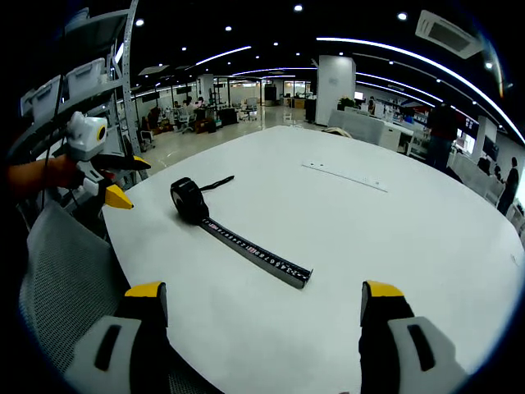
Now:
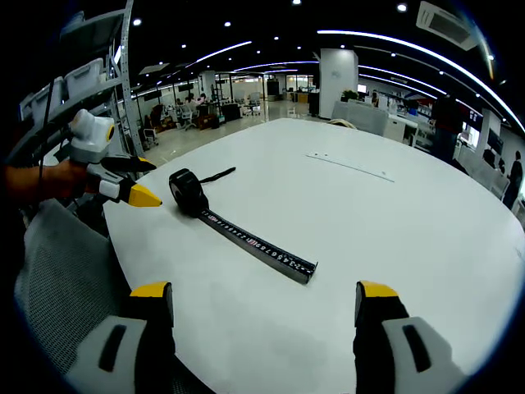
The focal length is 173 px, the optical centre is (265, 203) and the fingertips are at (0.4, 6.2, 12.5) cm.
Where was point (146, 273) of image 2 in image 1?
[147, 278]
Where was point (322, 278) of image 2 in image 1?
[317, 284]
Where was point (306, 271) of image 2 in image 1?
[302, 277]
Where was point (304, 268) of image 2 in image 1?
[300, 275]
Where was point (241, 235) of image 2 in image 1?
[241, 243]
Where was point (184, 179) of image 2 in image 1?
[187, 188]
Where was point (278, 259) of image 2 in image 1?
[276, 266]
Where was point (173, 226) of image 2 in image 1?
[173, 232]
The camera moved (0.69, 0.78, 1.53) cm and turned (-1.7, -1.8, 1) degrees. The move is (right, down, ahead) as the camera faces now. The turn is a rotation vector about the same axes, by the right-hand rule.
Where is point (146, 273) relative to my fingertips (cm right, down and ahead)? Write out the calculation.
Match in image 1: (147, 278)
Lens distortion: too large to triangulate
Depth by eye ≈ 21.6 cm
Right of the camera ≈ -19.4 cm
Down from the camera ≈ 11.5 cm
From the fingertips = (right, down, depth) − fingertips = (-19.4, 11.5, 21.6) − (0.4, 6.2, 12.5) = (-19.8, 5.3, 9.1) cm
Between the fingers? no
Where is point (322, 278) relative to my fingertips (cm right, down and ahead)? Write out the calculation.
Match in image 1: (317, 284)
Lens distortion: too large to triangulate
Depth by eye ≈ 20.8 cm
Right of the camera ≈ 7.7 cm
Down from the camera ≈ 10.2 cm
From the fingertips = (right, down, depth) − fingertips = (7.7, 10.2, 20.8) − (0.4, 6.2, 12.5) = (7.3, 4.0, 8.3) cm
Between the fingers? no
